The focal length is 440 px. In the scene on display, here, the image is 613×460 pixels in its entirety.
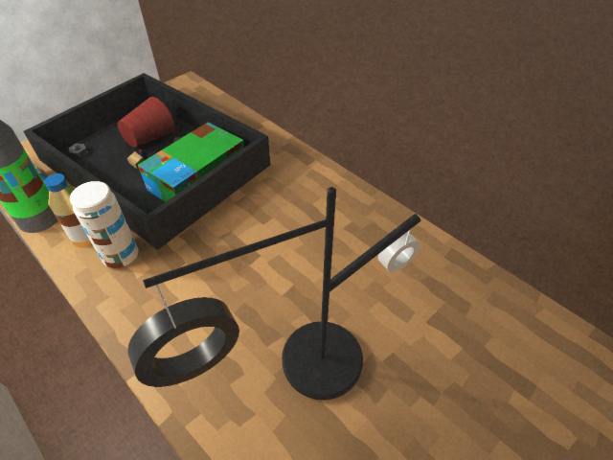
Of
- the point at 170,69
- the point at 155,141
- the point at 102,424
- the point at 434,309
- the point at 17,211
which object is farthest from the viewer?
the point at 170,69

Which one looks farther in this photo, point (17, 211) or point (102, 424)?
point (102, 424)

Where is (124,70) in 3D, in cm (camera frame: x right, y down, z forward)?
(-54.7, -47.8, 132.3)

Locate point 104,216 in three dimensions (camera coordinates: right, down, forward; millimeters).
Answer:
(-305, -21, 668)

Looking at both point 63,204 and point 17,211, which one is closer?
point 63,204

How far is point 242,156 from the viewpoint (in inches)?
33.54

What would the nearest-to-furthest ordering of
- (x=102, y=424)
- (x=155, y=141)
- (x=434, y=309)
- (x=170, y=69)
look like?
(x=434, y=309)
(x=155, y=141)
(x=102, y=424)
(x=170, y=69)

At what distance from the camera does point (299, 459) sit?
0.56 metres

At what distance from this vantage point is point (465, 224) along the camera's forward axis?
71.76 inches

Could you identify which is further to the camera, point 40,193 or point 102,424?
point 102,424

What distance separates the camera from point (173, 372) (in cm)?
46.0

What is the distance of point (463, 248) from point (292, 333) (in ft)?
1.14

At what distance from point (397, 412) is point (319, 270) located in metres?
0.26

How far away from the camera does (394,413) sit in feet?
1.95

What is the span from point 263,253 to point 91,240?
280 mm

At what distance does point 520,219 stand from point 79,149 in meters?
1.65

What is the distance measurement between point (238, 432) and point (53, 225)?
53.2cm

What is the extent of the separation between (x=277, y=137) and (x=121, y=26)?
63.3 centimetres

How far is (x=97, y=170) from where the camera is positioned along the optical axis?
3.040 ft

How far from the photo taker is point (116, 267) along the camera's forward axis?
75.1cm

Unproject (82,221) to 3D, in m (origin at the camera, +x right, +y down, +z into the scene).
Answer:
(-0.339, -0.012, 0.669)

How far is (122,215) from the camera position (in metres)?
0.71

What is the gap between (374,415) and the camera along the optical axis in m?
0.59
